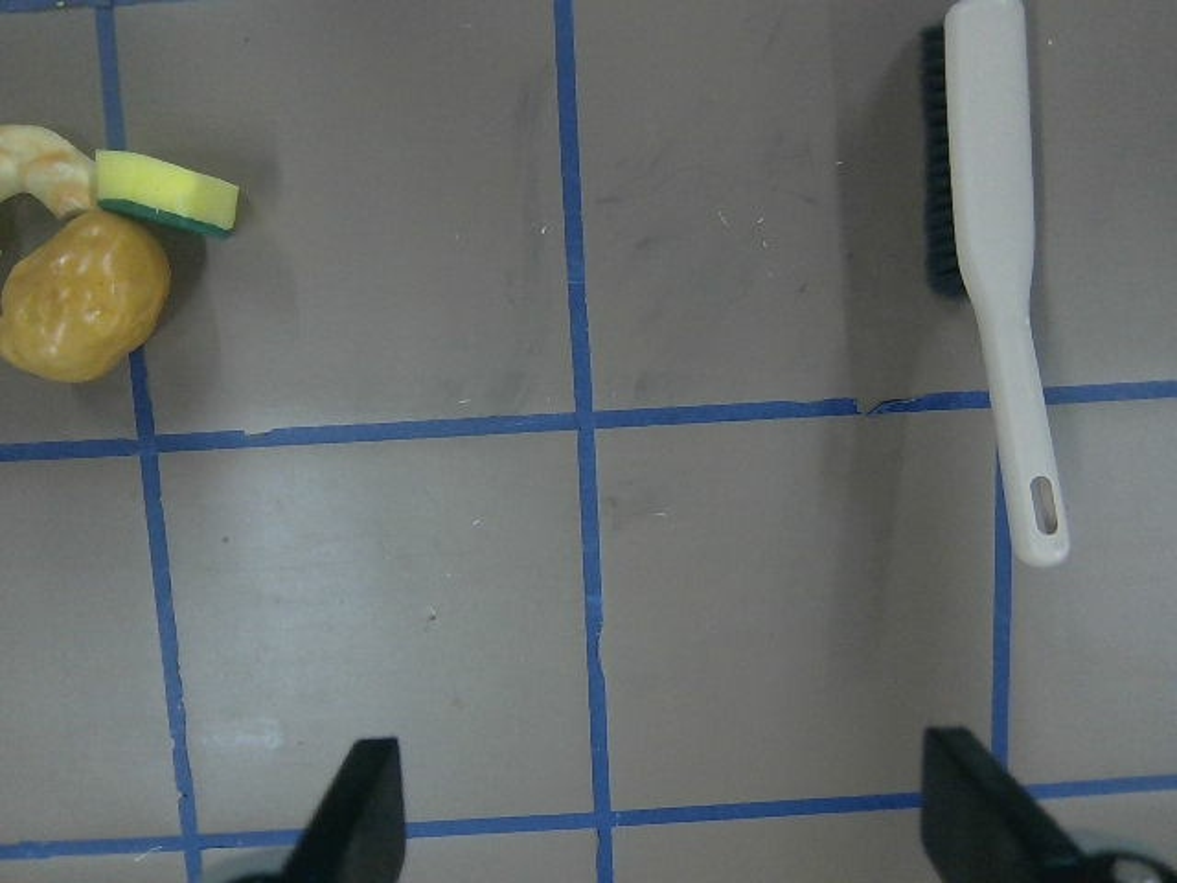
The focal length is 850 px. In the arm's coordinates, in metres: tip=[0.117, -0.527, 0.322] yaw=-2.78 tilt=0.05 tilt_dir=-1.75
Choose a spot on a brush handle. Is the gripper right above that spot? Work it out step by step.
Brush handle: at (1039, 532)
Where the gripper would land: (603, 513)
Gap right in the picture ≈ 0.203 m
Gap up in the picture ≈ -0.002 m
Picture right, in the arm's axes = (cos(yaw), sin(yaw)) = (cos(-2.78), sin(-2.78)) = (-0.935, -0.354)
Picture up, in the arm's axes = (-sin(yaw), cos(yaw)) = (0.354, -0.935)
Move = gap right · picture right + gap up · picture up = 0.203 · (-0.935, -0.354) + (-0.002) · (0.354, -0.935) = (-0.191, -0.070) m
Goal = tip + move = (0.117, -0.527) + (-0.191, -0.070) = (-0.074, -0.597) m
Length of the move = √((-0.191)² + (-0.070)²) = 0.203 m
Lined up (within 0.02 m)? 0.203 ≥ 0.02, so no
